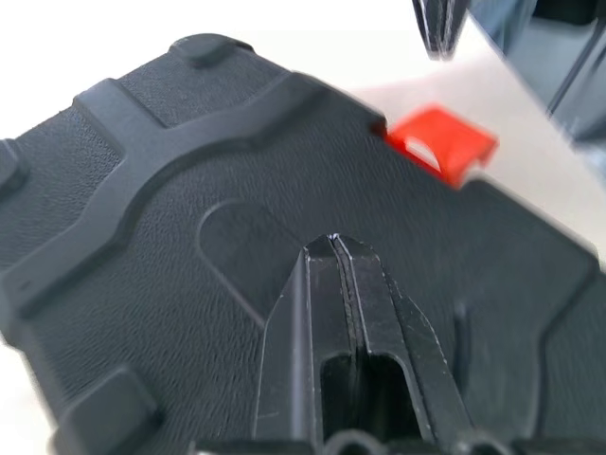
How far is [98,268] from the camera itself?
0.107 m

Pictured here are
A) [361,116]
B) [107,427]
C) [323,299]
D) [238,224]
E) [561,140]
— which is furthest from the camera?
[561,140]

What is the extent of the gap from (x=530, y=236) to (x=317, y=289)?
0.245ft

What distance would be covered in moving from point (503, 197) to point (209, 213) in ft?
0.296

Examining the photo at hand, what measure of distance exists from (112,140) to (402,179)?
10.5 centimetres

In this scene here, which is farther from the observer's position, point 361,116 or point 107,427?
point 361,116

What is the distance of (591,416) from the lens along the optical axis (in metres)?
0.083

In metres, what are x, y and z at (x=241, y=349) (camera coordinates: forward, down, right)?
(0.092, 0.030, -0.015)

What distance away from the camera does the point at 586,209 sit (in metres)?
0.168

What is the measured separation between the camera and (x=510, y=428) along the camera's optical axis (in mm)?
83

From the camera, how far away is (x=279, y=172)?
12.3cm

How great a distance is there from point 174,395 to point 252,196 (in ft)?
0.195

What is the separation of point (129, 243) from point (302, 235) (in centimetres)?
5.2

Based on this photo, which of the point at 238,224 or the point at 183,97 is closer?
the point at 238,224

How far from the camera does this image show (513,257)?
0.340 feet

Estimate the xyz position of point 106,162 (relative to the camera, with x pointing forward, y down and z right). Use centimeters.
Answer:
(13.2, -2.3, -6.9)

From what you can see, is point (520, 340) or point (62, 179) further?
point (62, 179)

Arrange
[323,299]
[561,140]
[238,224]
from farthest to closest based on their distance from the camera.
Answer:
[561,140] > [238,224] > [323,299]

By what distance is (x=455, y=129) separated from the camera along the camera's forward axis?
0.440ft

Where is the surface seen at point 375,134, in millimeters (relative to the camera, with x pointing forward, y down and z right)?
(132, -33, 26)

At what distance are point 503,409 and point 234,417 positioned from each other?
2.41 inches

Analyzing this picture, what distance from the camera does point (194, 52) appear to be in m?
0.158

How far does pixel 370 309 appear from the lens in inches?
2.49
